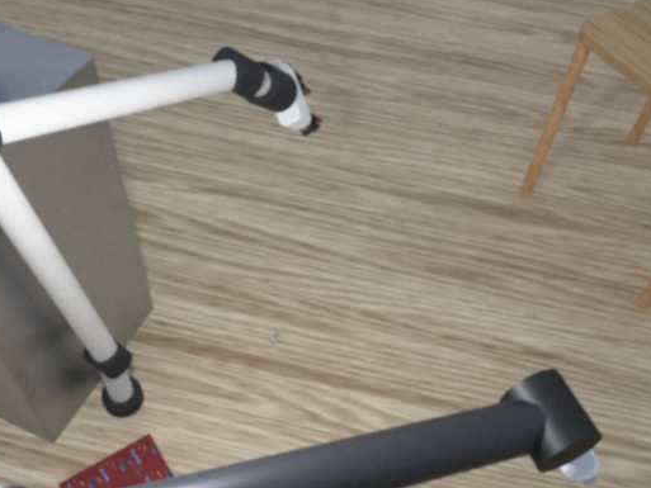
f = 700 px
- How far does the point at (18, 108) lie from the point of view of this shot? Give it in m.
- 0.76 metres
- What's the camera depth reading for the point at (85, 383)? Give it in m.
- 1.27 metres
- i need the depth for the point at (88, 231)
Give it in m.
- 1.11 metres
